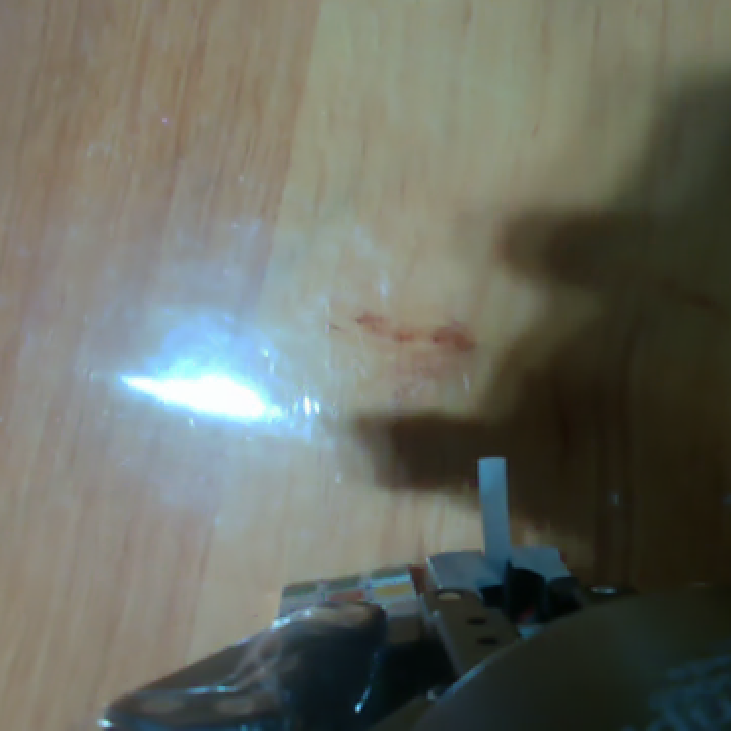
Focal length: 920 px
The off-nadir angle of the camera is 3°.
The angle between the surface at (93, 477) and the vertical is 90°.
